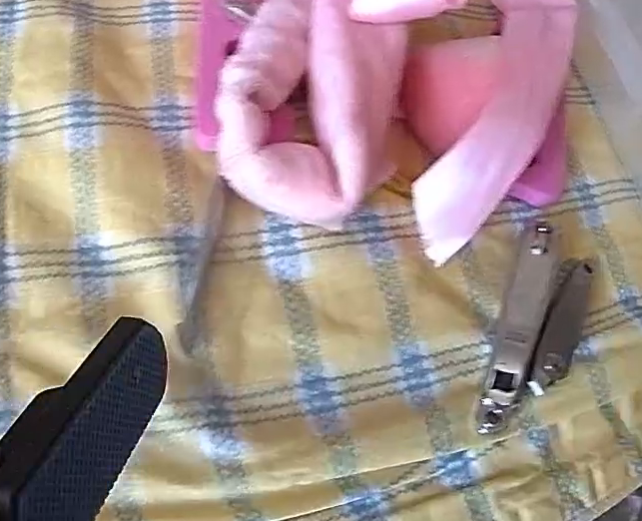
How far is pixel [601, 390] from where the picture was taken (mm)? 183 mm
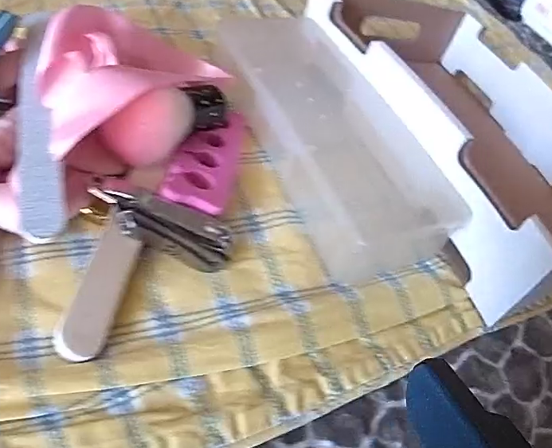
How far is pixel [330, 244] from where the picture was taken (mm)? 239 mm
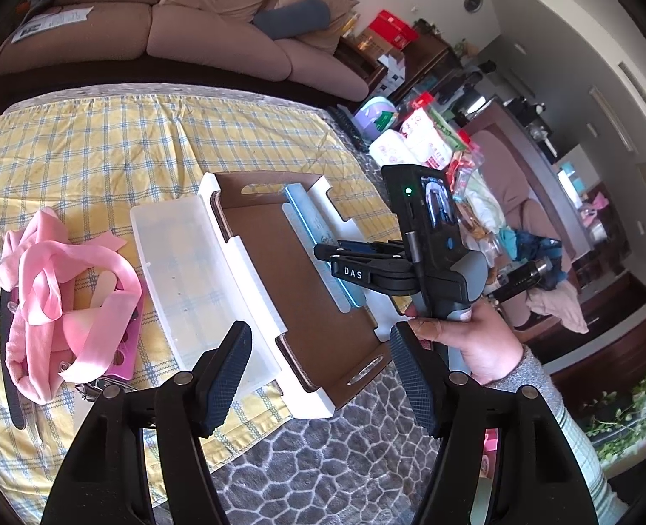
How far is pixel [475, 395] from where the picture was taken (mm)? 66 mm
